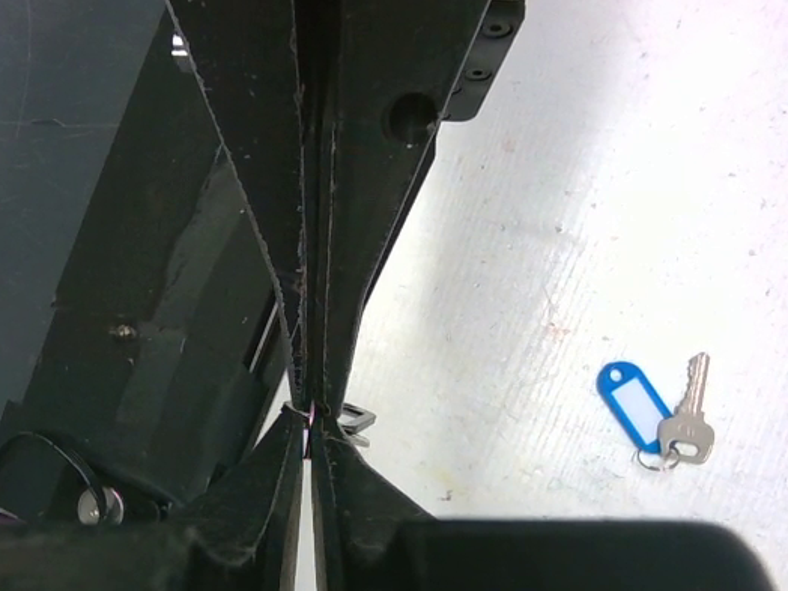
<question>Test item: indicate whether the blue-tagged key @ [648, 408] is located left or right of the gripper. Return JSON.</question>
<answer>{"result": "right"}</answer>
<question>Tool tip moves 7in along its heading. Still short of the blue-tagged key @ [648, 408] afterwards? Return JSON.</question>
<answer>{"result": false}</answer>
